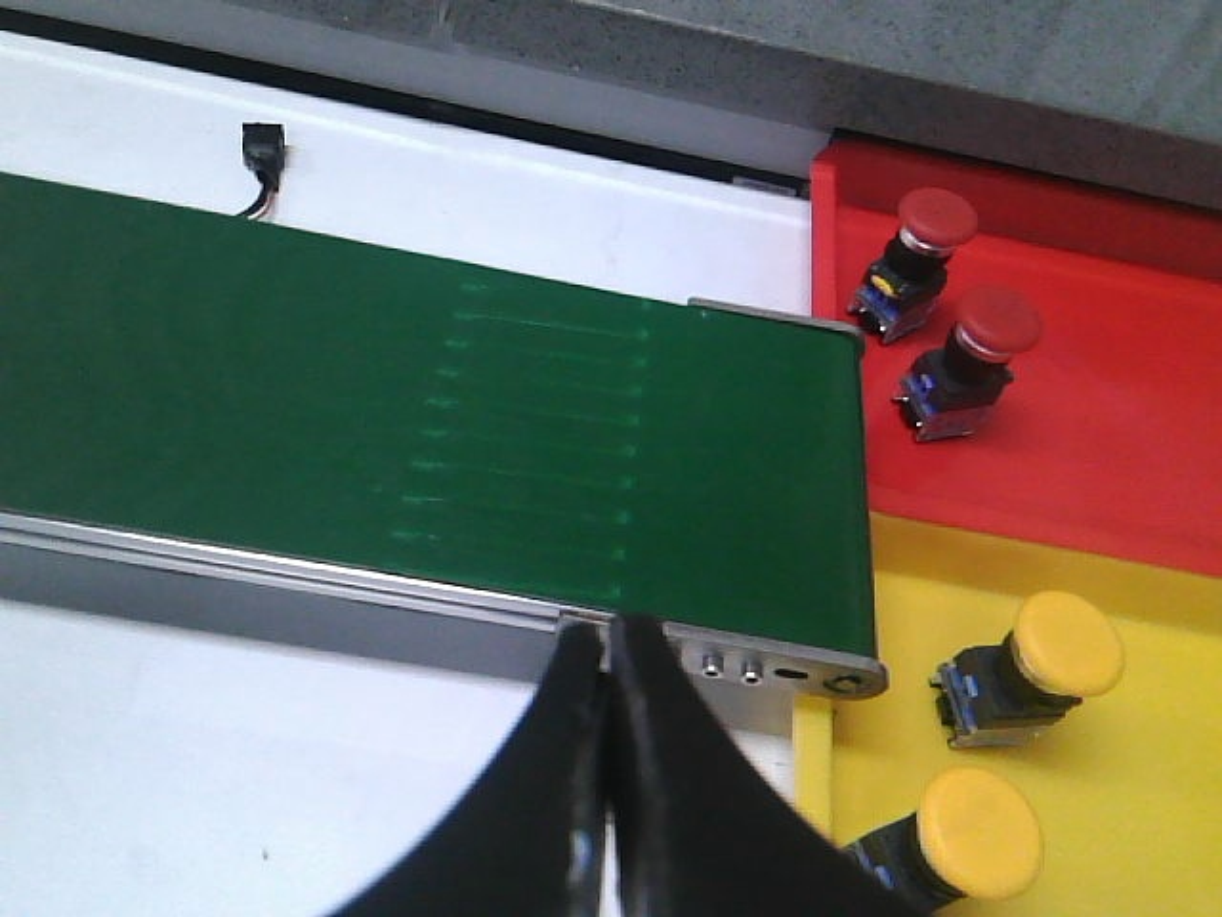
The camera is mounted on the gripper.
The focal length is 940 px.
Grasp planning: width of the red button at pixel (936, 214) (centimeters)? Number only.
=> 3.6
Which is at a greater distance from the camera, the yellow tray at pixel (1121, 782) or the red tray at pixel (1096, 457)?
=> red tray
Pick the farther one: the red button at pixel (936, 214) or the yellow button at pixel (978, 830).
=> red button
